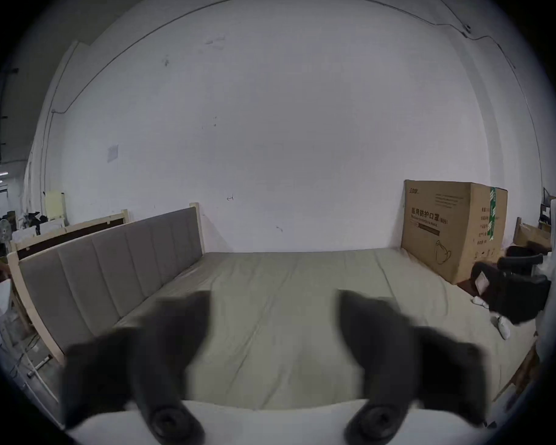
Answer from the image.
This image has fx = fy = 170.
what depth is the spot at pixel 242,170 at
Report lengths in mm. A rough figure will do. Number only.
1105
What distance separates the spot at pixel 225,135 from the spot at pixel 242,170 (mm)? A rough figure will do. Number only.
289
please estimate depth for the spot at pixel 280,228
Report lengths in mm. A rough figure will do. Number only.
1162
How much distance separates the camera from the spot at pixel 317,242 (mm)? A rough figure will do. Number only.
1155
